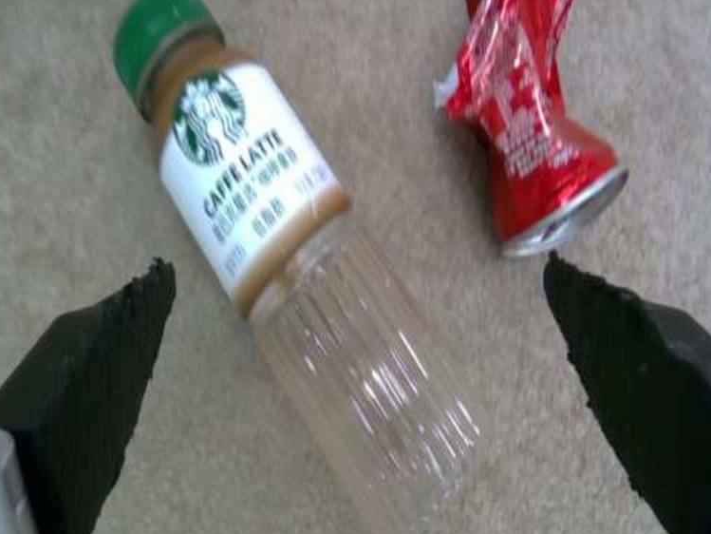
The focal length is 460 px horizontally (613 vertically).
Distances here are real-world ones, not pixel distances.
distance from the spot at <621, 31> to the spot at <60, 395> is roughly 31.6cm
Comparing the spot at <327, 346> with the spot at <60, 395>, the object at greater depth is the spot at <327, 346>.
As the crow flies, the spot at <187, 370> to the spot at <308, 121> is 9.9cm.
